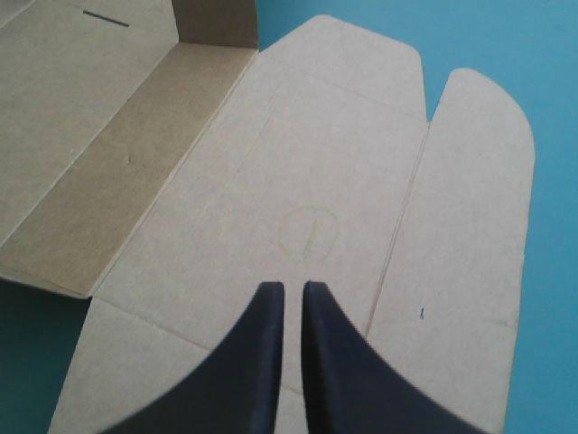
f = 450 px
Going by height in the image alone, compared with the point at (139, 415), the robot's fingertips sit higher.
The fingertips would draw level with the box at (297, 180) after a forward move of 270 mm.
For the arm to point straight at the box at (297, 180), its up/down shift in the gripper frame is 53 mm down.
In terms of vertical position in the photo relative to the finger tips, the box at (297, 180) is further up.
